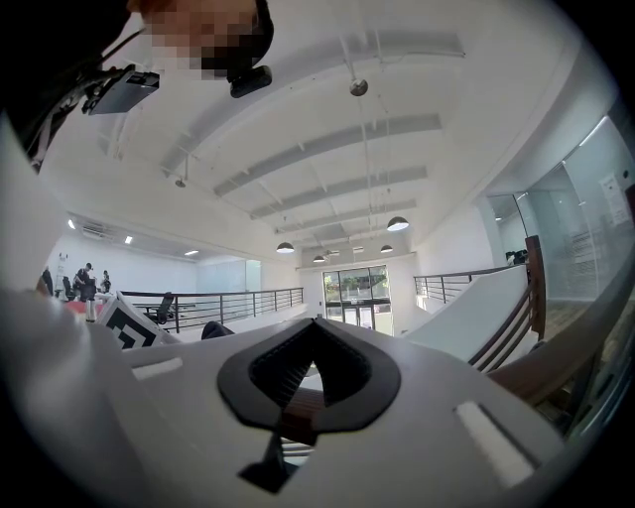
quick q: point [423, 316] farther from cam than point [444, 161]? -> Yes
Depth of point [221, 287] from the viewer in meters? -> 5.17 meters
Depth of point [442, 277] from the viewer in meters? -> 3.08 meters
Out of point [335, 141] and point [221, 188], which one is the farther away? -> Point [221, 188]
What's the depth to point [314, 170] in meters? -> 2.80 meters
